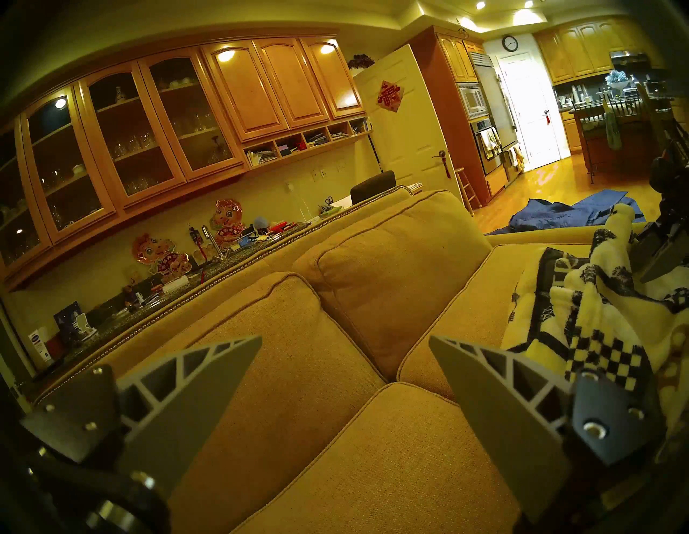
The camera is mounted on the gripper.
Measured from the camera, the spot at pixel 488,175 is 324.4 cm away.
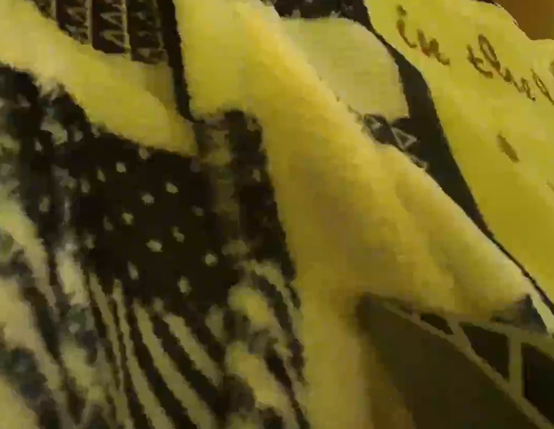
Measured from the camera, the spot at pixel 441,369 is 8.8 cm away.
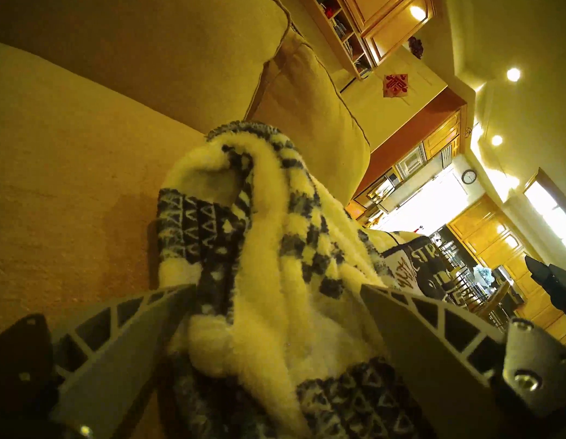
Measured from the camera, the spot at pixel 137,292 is 11.8 cm away.
